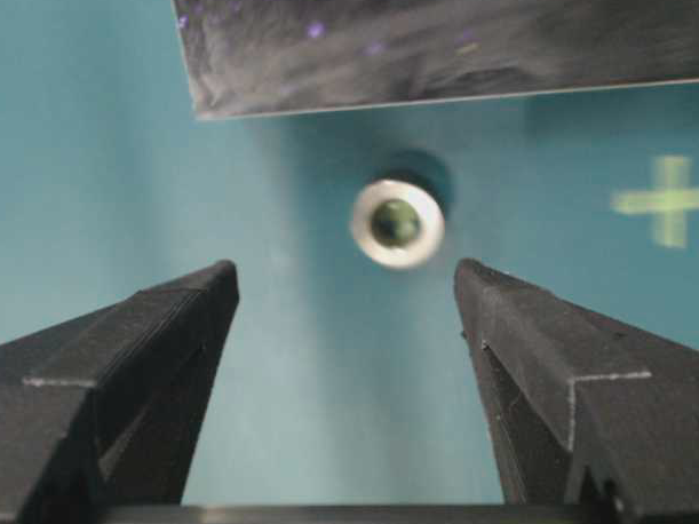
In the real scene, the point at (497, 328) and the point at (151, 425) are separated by 0.062m, point to point.
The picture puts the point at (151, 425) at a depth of 0.125m.
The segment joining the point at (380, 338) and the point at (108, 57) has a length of 0.114m.
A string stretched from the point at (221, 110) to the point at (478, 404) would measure 0.120m.
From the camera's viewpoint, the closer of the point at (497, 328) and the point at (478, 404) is the point at (497, 328).
